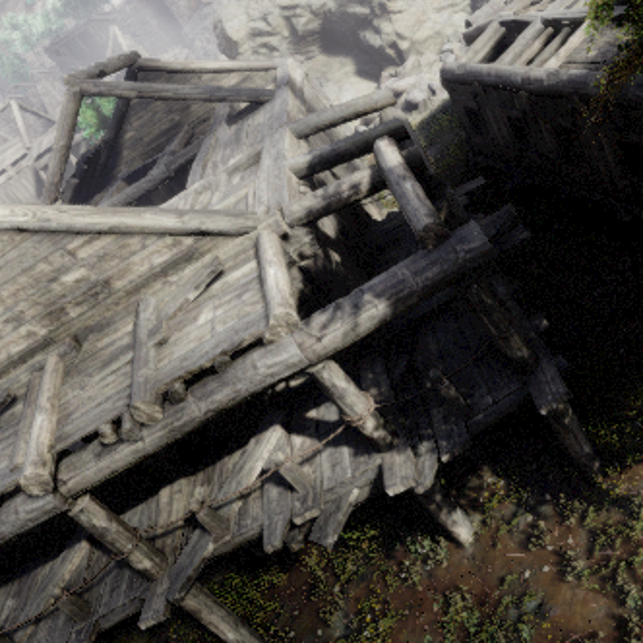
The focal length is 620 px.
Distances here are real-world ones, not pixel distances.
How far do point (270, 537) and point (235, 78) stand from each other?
17307 mm

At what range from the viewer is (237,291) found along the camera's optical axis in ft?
31.4

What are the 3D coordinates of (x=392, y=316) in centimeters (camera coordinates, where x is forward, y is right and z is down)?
(826, 98, -7)

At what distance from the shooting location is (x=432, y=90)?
23.8 meters

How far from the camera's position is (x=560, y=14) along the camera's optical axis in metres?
14.6

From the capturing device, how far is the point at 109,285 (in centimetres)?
1058

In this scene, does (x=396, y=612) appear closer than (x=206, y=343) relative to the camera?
No

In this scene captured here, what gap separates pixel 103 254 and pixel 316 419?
436 centimetres

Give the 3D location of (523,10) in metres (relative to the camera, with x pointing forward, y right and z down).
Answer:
(15.95, 5.46, -8.36)

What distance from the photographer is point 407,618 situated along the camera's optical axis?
10.1 m

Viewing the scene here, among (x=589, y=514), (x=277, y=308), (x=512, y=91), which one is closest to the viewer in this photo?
(x=277, y=308)

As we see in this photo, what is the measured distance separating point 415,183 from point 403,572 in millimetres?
6693

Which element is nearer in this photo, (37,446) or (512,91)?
(37,446)

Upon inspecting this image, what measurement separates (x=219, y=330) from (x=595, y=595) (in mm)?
6589

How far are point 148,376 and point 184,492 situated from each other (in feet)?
10.5

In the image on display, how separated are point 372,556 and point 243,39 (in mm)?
27185

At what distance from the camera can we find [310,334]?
27.9ft

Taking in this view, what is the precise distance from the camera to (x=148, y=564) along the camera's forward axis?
10.1 meters

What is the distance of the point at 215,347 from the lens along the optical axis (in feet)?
29.1

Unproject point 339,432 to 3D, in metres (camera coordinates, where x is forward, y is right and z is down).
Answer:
(10.30, 0.35, 1.83)

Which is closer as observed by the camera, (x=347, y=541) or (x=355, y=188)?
(x=355, y=188)

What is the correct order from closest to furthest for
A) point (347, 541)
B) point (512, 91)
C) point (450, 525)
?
point (450, 525), point (347, 541), point (512, 91)

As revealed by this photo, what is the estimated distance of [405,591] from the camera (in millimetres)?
10489
